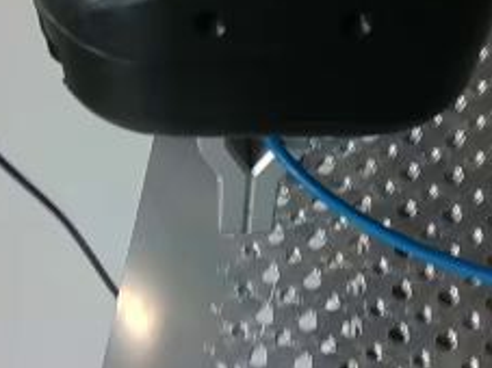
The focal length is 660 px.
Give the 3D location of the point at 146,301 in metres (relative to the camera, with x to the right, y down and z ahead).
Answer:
(-0.049, 0.058, 0.319)

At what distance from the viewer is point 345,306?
1.009 ft

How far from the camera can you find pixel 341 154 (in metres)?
0.34

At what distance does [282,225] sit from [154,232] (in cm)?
6.5

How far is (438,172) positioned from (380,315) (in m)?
0.08

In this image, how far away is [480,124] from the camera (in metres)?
0.34

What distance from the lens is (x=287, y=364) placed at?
301 mm

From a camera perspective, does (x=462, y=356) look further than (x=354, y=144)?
No

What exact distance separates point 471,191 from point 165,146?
154 mm

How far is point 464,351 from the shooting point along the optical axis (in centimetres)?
29.7

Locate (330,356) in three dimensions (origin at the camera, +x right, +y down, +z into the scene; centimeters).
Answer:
(3.8, 7.8, 30.1)

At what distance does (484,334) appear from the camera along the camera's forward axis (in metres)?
0.30

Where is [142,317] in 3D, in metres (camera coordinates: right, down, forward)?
(-0.050, 0.065, 0.316)

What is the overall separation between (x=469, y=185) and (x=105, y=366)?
0.19 metres

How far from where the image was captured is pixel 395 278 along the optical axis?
0.31 m

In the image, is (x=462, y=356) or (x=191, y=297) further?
(x=191, y=297)

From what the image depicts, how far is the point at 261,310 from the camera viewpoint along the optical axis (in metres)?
0.31

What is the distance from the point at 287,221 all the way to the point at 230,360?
72mm

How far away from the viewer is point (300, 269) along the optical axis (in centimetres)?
31.6

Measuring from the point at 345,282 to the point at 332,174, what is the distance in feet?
0.18
